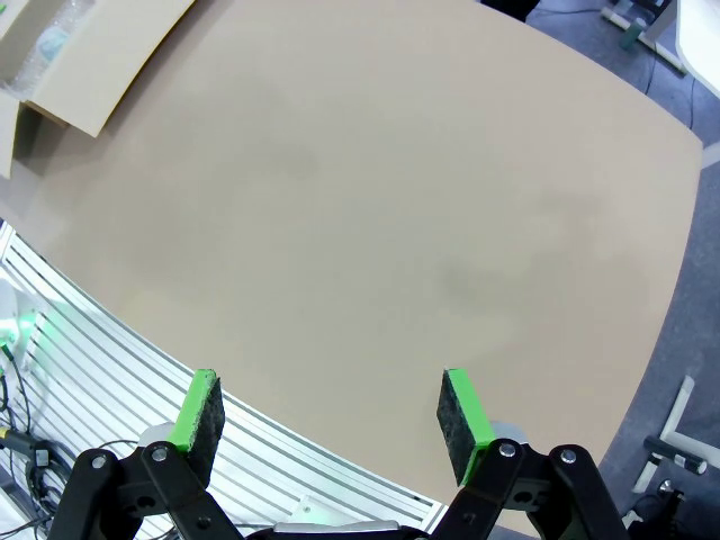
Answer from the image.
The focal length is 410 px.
Operator: The surface at 397,96 is less than 31 cm from camera, true?
Robot: No.
Operator: I'm wondering how far the surface at 413,70 is from the surface at 501,25. (in cm) Reply in plain English.
Robot: The distance from the surface at 501,25 to the surface at 413,70 is 15.2 cm.
Operator: The surface at 280,153 closer than the surface at 46,466?
Robot: Yes.
Operator: I want to know how far the surface at 395,341 is from the camera. (in cm) Reply in plain English.
Robot: The estimated depth of the surface at 395,341 from the camera is 42.3 cm.
Operator: Does the surface at 379,270 fall at a range of less than 30 cm from the camera?
Robot: No.
Operator: In this picture, how far from the camera is the surface at 413,70 in cm? Reply in plain English.
Robot: The distance between the lens and the surface at 413,70 is 45.1 cm.
